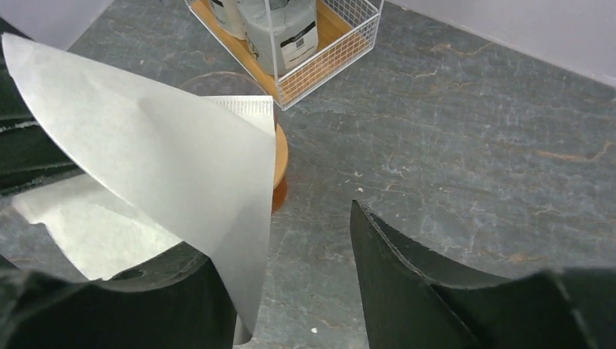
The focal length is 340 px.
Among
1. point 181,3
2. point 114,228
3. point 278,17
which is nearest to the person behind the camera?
point 114,228

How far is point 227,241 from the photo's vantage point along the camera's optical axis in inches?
4.15

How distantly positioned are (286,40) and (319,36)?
11.8cm

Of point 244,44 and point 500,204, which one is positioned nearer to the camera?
point 500,204

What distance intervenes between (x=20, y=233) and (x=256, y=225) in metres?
0.568

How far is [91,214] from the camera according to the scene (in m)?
0.136

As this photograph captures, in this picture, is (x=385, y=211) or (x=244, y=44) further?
(x=244, y=44)

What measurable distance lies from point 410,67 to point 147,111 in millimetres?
537

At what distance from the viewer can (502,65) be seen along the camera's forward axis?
1.849ft

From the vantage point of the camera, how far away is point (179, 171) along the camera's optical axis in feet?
0.363

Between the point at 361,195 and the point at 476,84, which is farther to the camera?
the point at 476,84

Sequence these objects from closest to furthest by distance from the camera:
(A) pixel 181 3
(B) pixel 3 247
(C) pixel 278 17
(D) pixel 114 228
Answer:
(D) pixel 114 228 < (C) pixel 278 17 < (B) pixel 3 247 < (A) pixel 181 3

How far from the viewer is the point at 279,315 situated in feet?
1.477

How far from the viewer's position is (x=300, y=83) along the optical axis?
523 mm

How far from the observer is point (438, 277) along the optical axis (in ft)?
0.230

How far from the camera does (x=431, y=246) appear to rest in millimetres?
472

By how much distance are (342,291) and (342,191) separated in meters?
0.141

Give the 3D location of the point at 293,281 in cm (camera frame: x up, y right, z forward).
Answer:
(-14.7, -1.9, 46.3)

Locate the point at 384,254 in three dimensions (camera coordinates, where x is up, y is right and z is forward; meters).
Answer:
(-0.021, 0.020, 0.089)

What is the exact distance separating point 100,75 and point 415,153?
0.470m

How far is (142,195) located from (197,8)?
0.631 meters

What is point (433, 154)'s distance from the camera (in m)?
0.516

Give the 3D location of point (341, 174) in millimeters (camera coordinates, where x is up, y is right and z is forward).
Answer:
(0, 51, 512)
